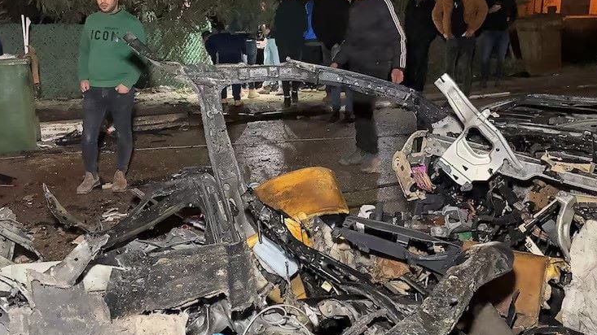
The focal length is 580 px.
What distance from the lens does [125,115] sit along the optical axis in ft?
17.7

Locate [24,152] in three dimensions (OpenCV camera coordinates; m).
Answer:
(-3.37, -0.18, 6.99)

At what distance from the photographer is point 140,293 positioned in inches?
88.0

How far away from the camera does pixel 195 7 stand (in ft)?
35.7

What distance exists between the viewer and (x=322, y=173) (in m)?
3.30

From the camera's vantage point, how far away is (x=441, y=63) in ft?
43.4

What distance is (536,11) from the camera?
74.7 ft

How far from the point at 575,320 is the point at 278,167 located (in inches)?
162

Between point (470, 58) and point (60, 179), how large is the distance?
730 cm

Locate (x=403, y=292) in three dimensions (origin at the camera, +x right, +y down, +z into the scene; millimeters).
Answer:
(480, 572, 2709)

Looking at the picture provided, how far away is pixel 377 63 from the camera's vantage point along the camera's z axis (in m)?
6.11

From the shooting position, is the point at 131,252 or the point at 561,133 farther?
the point at 561,133

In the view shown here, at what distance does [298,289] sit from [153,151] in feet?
15.9

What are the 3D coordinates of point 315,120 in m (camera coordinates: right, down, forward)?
(0.26, -0.72, 8.87)

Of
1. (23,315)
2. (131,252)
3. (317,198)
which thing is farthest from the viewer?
(317,198)

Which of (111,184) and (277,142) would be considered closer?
(111,184)

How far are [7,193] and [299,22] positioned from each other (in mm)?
5669

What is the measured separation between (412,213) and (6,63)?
5.33 metres

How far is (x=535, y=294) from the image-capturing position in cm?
288

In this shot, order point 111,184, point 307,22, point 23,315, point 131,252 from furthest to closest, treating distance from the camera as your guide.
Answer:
point 307,22 > point 111,184 > point 131,252 > point 23,315

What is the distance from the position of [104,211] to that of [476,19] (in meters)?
7.34

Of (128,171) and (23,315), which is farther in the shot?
(128,171)

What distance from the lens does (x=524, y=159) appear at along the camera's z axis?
10.1 feet
